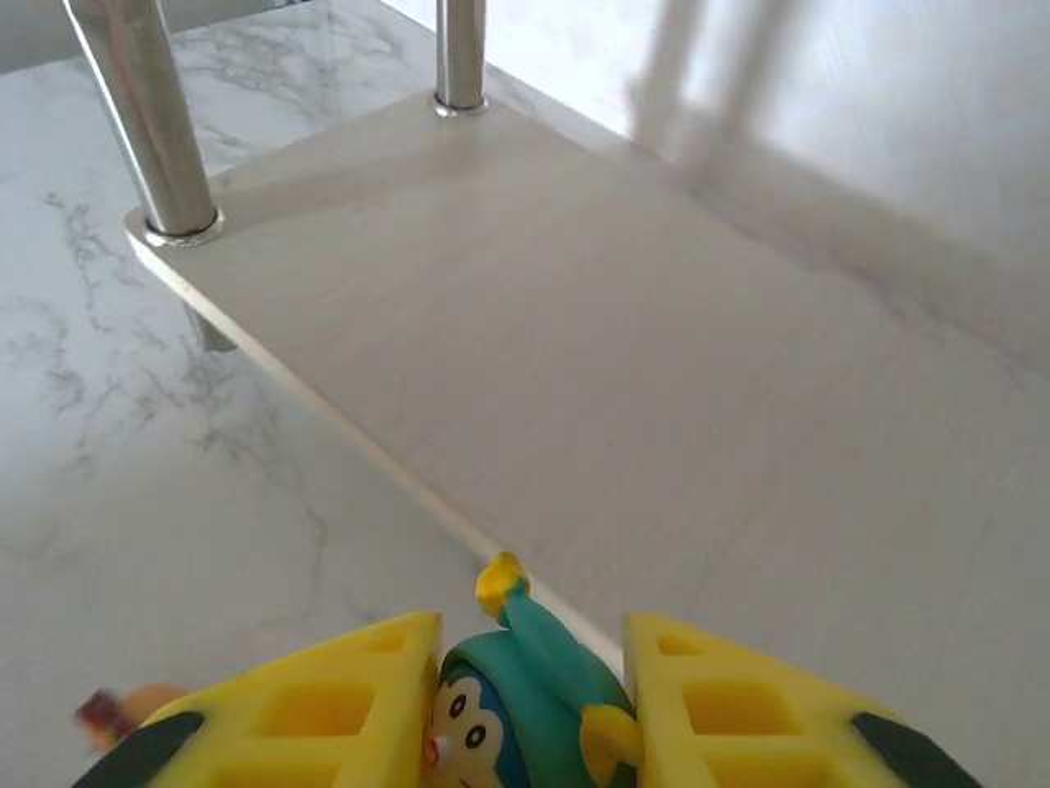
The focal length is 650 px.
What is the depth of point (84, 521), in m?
0.24
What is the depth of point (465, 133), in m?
0.33
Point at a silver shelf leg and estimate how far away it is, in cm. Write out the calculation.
Location: (122, 33)
Opposite edges: (113, 129), (186, 103)
Apparent span = sqrt((186 - 113)**2 + (129 - 103)**2) = 77 px
Actual span ~ 2.5 cm
Depth = focal length * actual span / apparent span = 650 * 2.5 / 77 = 21.1 cm
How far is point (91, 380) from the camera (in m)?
0.28
